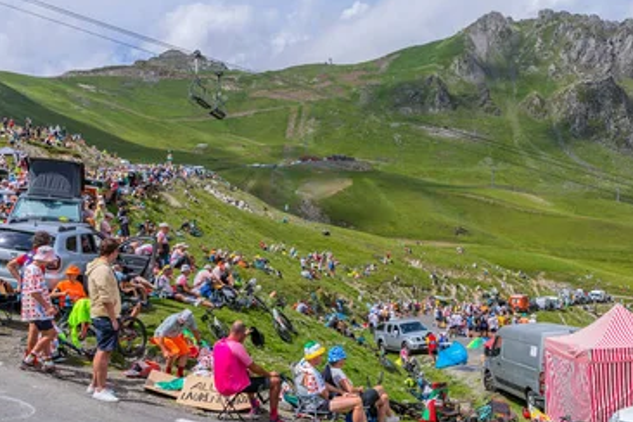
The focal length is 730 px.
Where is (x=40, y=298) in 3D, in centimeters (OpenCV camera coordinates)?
(-459, 147, 1265)

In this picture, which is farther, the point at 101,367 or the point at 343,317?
the point at 343,317

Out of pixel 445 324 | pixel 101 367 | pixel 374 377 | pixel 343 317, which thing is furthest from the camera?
pixel 445 324

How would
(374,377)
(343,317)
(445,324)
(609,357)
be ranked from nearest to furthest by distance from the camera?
(609,357) → (374,377) → (343,317) → (445,324)

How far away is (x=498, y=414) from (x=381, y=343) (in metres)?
21.6

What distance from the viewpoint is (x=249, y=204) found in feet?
257

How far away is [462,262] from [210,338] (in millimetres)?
53137

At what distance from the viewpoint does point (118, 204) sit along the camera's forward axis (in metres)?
39.9

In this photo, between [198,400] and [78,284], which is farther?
[78,284]

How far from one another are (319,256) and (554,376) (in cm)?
3387

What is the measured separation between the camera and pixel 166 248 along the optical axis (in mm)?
26802

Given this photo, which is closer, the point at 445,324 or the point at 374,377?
the point at 374,377

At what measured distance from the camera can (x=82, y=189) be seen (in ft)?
96.6

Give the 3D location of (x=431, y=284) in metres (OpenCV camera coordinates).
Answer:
(9.36, 5.99, 58.34)

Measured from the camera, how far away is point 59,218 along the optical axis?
22.4 meters

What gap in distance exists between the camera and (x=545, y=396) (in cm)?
1990

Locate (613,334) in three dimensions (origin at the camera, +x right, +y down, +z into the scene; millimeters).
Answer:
(7989, 3338, 18865)

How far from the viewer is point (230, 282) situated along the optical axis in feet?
77.5

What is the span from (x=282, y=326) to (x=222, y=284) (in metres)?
2.26

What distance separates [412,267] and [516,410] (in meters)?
40.7

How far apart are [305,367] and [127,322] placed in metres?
4.94

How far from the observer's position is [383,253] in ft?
214

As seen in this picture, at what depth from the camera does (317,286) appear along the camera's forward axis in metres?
41.3
